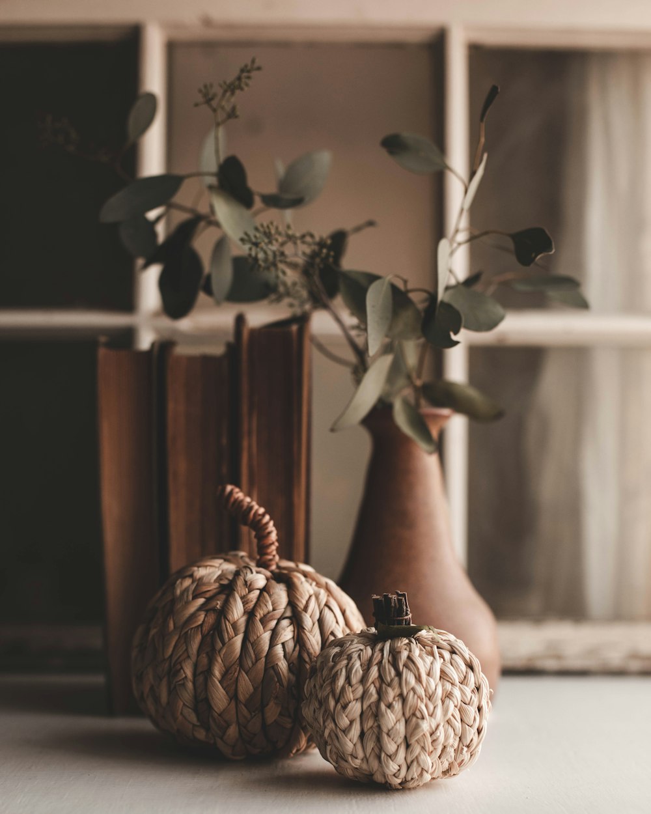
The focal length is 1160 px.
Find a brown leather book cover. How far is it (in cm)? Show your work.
Pixel: (127, 505)
Endpoints: (120, 714), (127, 352)
Apparent size = √((127 - 120)² + (714 - 352)²) = 362 px
Real size ≈ 21.8 cm
Depth = focal length · real size / apparent size = 1160 · 21.8 / 362 = 69.9 cm
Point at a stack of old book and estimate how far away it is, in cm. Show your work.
Pixel: (195, 456)
Endpoints: (110, 700), (267, 325)
Apparent size = √((267 - 110)² + (700 - 325)²) = 407 px
Real size ≈ 24.6 cm
Depth = focal length · real size / apparent size = 1160 · 24.6 / 407 = 70.1 cm
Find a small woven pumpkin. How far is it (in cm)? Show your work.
Pixel: (237, 645)
Endpoints: (193, 742), (273, 525)
Apparent size = √((273 - 193)² + (742 - 525)²) = 231 px
Real size ≈ 11.8 cm
Depth = focal length · real size / apparent size = 1160 · 11.8 / 231 = 59.3 cm
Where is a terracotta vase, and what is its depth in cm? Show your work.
Pixel: (416, 542)
Endpoints: (370, 415), (494, 689)
Apparent size = √((494 - 370)² + (689 - 415)²) = 301 px
Real size ≈ 18.0 cm
Depth = focal length · real size / apparent size = 1160 · 18.0 / 301 = 69.4 cm
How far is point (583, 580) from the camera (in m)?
0.828
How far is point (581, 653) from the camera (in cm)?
80.9
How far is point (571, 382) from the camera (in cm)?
83.7
